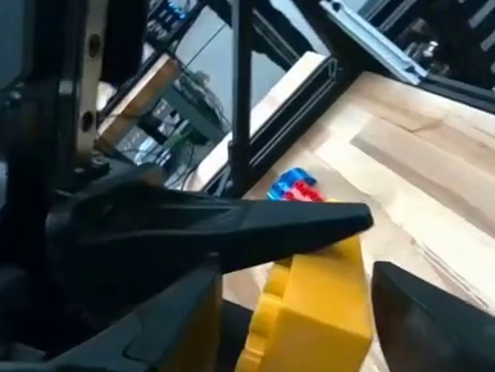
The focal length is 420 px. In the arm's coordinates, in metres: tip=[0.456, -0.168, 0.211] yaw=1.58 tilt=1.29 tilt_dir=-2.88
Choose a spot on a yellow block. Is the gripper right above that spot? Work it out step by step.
Yellow block: pixel (308, 329)
Spot straight below the gripper: (301, 282)
Error right in the picture ≈ 0.010 m
Error up in the picture ≈ -0.024 m
Picture right, in the arm's axes = (cos(yaw), sin(yaw)) = (cos(1.58), sin(1.58)) = (-0.009, 1.000)
Picture up, in the arm's axes = (-sin(yaw), cos(yaw)) = (-1.000, -0.009)
Move = error right × picture right + error up × picture up = 0.010 × (-0.009, 1.000) + (-0.024) × (-1.000, -0.009) = (0.024, 0.010) m
Target = tip + move = (0.456, -0.168) + (0.024, 0.010) = (0.480, -0.158) m
Length of the move = √(0.024² + 0.010²) = 0.026 m
Lined up (within 0.02 m)? 0.026 ≥ 0.02, so no
